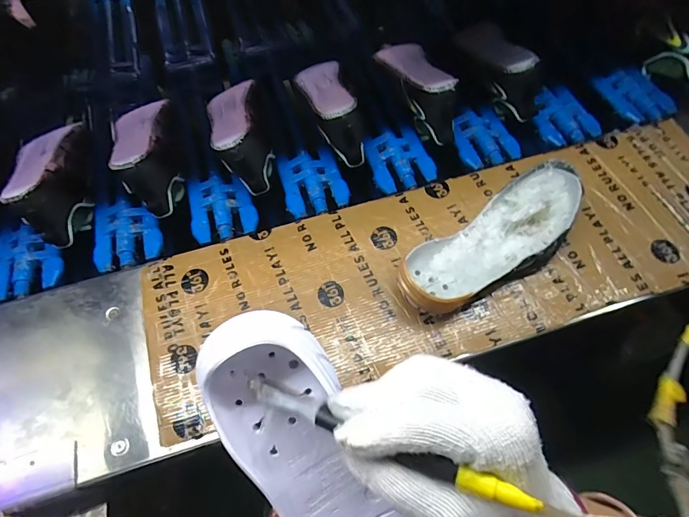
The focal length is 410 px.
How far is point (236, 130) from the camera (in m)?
0.577
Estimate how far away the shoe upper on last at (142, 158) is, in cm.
60.1
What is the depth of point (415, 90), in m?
0.613
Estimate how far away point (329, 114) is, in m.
0.597
